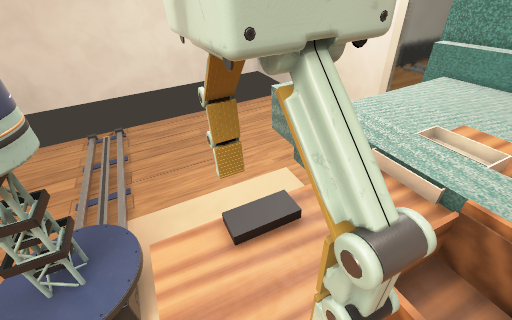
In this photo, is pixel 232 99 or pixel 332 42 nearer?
pixel 332 42

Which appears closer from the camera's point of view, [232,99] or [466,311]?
[232,99]

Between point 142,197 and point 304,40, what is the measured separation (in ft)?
5.688

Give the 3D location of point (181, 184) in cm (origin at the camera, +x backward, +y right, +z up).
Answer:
(-171.2, -51.3, -16.9)

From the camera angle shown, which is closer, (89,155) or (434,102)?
(434,102)

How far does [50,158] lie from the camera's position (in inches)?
82.09

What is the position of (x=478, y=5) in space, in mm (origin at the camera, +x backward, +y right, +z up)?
(-1075, 962, 668)

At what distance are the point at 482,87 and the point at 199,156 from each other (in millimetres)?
1721

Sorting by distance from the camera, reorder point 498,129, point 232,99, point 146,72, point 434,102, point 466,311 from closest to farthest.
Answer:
point 232,99
point 466,311
point 498,129
point 434,102
point 146,72

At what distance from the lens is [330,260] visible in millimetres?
115

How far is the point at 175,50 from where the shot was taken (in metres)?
3.259

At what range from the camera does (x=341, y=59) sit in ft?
7.387

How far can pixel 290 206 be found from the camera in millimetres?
449

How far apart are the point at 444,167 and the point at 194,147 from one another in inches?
72.86

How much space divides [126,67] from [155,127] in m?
1.241

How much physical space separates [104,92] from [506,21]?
11.975 ft

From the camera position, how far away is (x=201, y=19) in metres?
0.098

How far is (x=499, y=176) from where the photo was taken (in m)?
0.458

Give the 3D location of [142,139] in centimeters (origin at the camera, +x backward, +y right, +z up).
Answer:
(-227.0, -103.7, 18.7)

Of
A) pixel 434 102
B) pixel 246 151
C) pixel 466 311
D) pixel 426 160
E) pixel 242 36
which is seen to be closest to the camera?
pixel 242 36

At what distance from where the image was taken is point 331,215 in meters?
0.099

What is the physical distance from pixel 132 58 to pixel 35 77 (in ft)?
3.421

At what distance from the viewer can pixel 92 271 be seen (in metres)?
0.919
